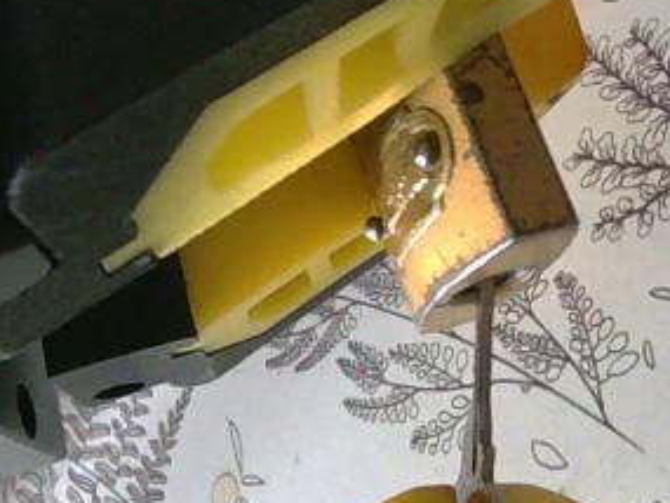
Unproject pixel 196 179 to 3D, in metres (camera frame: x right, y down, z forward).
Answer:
(-0.010, -0.006, 0.072)

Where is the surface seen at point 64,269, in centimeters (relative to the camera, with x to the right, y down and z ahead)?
(-2.0, 0.1, 7.2)

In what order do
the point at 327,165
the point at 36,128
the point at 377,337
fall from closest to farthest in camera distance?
1. the point at 36,128
2. the point at 327,165
3. the point at 377,337

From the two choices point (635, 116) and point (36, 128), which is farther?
point (635, 116)

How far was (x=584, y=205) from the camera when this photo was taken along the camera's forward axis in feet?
0.430

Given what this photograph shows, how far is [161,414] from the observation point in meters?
0.205

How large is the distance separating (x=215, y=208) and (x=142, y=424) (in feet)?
0.466

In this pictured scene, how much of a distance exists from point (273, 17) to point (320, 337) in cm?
11.3

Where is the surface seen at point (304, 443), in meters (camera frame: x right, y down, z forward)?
(-0.005, 0.033, 0.166)

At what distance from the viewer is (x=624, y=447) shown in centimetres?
11.6

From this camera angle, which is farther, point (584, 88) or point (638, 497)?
point (584, 88)

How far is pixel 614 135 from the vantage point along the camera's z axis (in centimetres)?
13.0

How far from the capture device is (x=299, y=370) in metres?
0.172

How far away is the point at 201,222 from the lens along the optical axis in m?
0.079

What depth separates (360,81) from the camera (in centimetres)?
7.6

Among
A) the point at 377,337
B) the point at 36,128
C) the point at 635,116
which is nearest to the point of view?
the point at 36,128

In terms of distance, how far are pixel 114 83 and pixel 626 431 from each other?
3.26 inches

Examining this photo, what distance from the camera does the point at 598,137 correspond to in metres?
0.132

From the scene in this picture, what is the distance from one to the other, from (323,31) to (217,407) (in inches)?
5.28

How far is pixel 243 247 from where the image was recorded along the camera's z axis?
10.4 centimetres

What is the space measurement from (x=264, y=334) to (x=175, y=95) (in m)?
0.060

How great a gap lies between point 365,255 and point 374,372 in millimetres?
51

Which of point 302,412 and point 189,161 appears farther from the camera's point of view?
point 302,412
